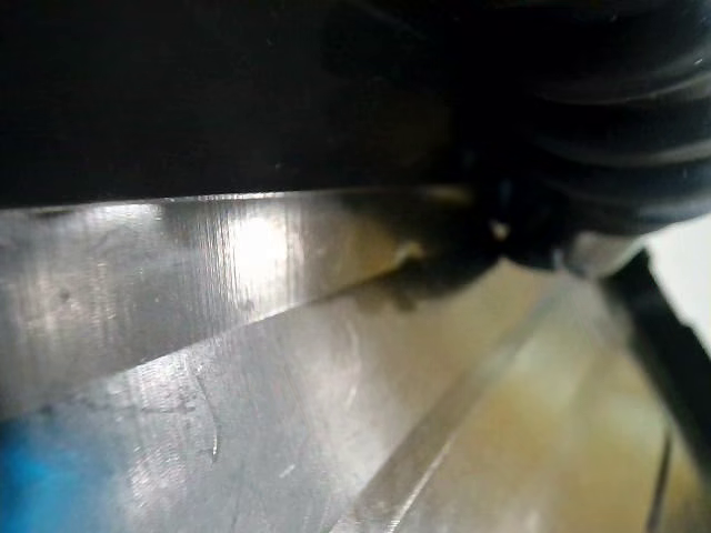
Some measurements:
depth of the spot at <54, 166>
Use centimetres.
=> 3.4
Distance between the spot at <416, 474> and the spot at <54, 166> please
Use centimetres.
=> 7.5
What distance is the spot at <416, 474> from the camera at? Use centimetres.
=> 6.9
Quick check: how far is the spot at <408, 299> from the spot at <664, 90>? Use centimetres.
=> 5.5
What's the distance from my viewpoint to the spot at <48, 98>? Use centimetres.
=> 3.3
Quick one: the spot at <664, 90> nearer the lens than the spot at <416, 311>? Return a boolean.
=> True
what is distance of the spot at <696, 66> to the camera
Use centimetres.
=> 4.7
